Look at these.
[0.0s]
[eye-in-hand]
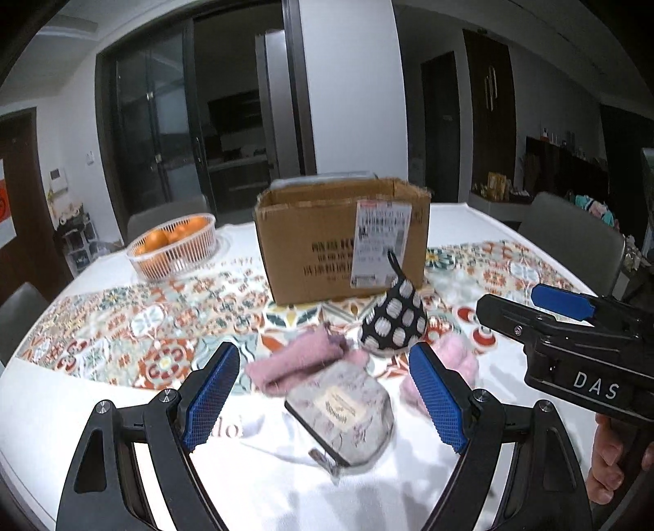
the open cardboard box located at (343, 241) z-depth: 12.7 inches
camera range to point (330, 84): 44.9 inches
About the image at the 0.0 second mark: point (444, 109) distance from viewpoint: 91.6 inches
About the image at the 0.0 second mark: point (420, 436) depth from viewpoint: 7.4 inches
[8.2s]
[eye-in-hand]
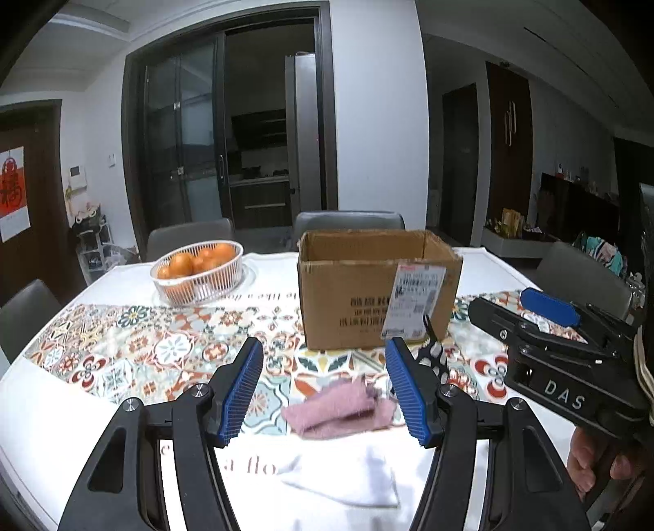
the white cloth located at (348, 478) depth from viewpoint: 7.8 inches
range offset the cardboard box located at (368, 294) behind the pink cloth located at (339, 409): 3.4 inches
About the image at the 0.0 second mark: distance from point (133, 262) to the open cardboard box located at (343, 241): 19.4 inches
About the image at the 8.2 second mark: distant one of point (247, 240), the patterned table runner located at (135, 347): point (247, 240)
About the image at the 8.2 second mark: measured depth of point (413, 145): 52.0 inches
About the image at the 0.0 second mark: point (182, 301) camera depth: 16.2 inches
